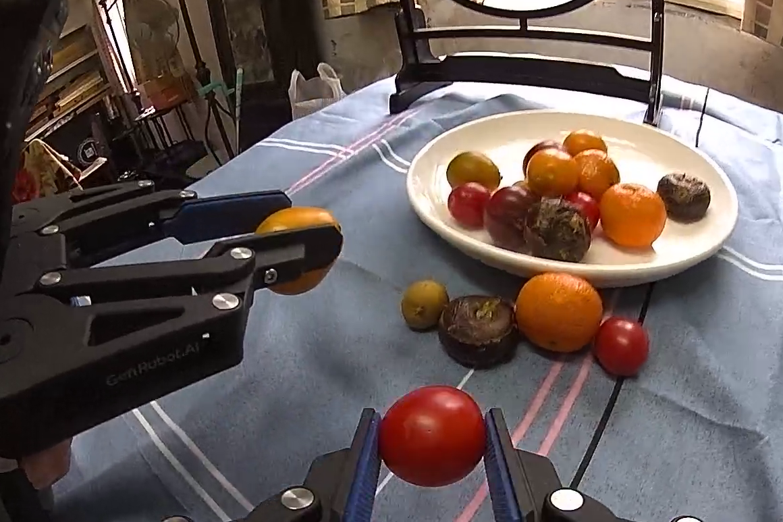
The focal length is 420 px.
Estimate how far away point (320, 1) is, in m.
1.257
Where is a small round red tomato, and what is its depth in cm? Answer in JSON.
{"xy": [432, 436], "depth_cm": 10.6}
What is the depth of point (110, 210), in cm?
12.0
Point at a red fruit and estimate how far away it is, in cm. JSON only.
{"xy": [470, 198], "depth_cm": 27.3}
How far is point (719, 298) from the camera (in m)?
0.219
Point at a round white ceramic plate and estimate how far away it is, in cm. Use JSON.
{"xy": [646, 153], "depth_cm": 32.6}
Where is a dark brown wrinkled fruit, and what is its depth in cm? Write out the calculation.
Location: (477, 327)
Endpoints: (439, 331), (518, 331)
Size in the image = 518 - 439 = 79 px
Real size ≈ 4.0 cm
Distance = focal length × real size / size in the image = 420 × 4.0 / 79 = 21.3 cm
